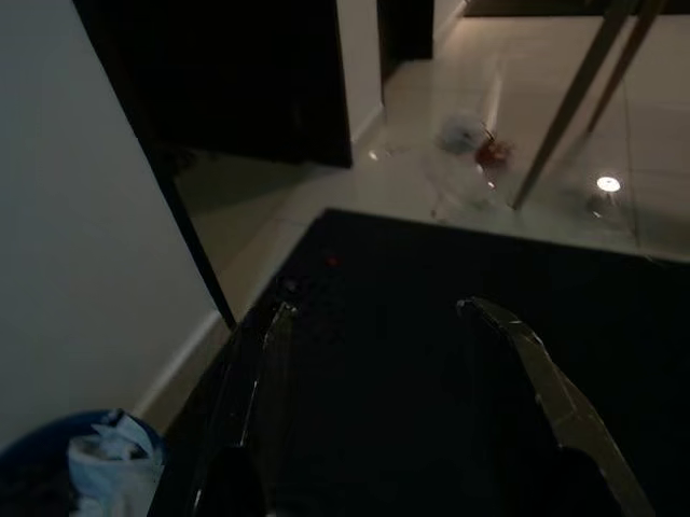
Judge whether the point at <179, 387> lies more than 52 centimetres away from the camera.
yes
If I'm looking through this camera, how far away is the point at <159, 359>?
86.8 centimetres
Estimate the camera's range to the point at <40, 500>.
56.2 centimetres
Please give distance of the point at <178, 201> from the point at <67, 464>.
45.9 centimetres
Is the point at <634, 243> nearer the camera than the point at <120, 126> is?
no
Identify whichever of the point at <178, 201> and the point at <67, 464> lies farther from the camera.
the point at <178, 201>
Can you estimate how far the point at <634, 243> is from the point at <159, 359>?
117.4 centimetres
